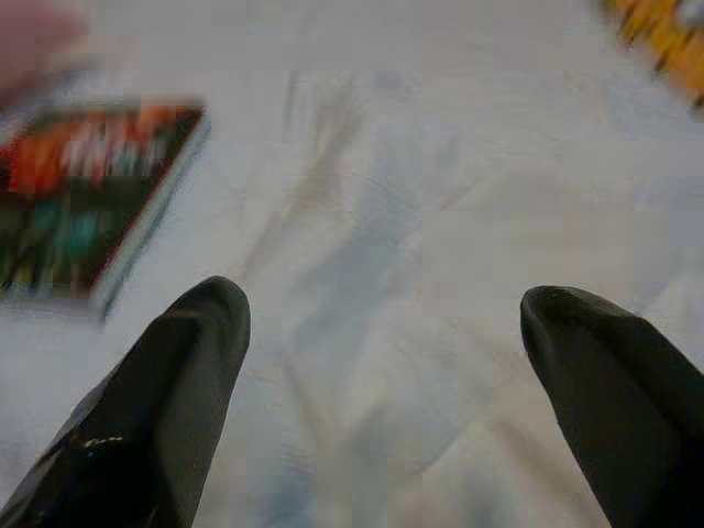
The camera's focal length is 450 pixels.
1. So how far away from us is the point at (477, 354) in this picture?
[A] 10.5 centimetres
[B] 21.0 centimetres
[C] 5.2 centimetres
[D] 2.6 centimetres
B
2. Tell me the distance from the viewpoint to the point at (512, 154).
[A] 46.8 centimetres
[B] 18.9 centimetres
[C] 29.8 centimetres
C
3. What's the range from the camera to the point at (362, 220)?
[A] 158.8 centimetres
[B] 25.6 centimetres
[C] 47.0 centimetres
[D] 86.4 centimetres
B
